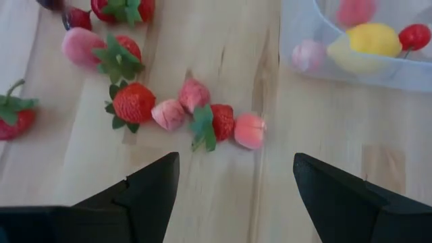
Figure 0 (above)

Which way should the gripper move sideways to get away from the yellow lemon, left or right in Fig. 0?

Left.

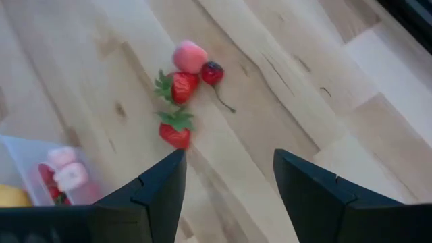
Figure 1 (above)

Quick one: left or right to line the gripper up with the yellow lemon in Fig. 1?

Left.

